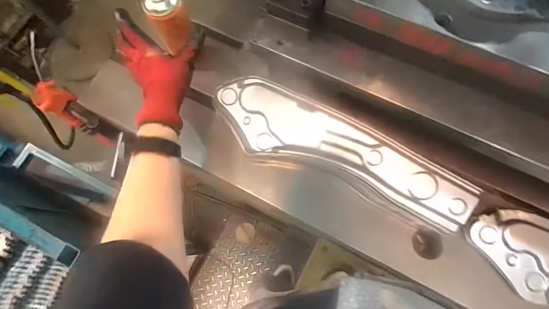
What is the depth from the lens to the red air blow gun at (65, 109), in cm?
68.4
